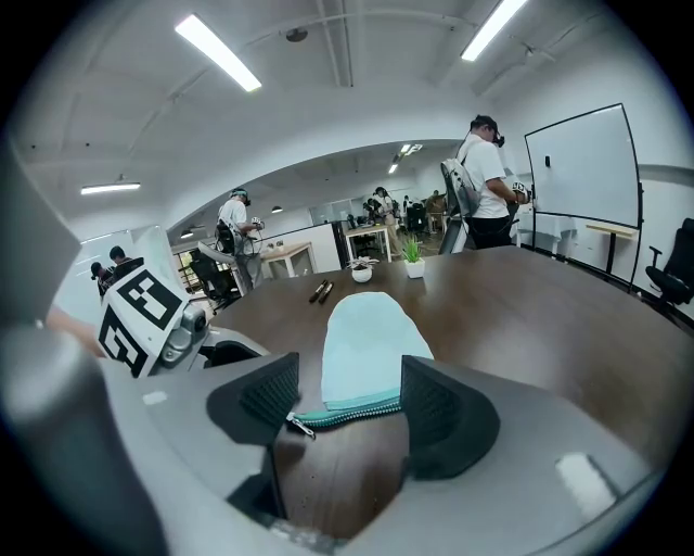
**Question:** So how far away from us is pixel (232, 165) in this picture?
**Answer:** Approximately 94.1 inches.

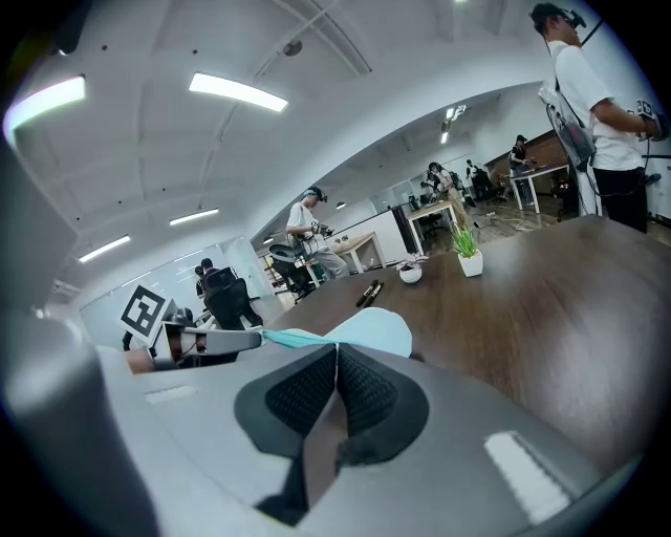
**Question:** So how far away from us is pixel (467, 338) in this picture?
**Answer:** Approximately 7.3 inches.

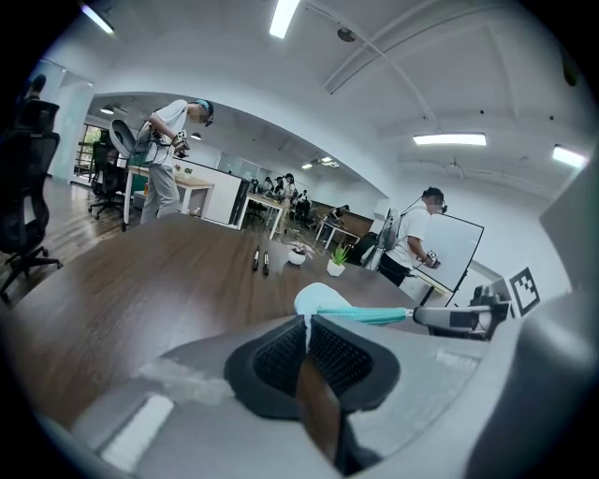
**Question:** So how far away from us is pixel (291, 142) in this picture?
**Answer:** Approximately 166.9 inches.

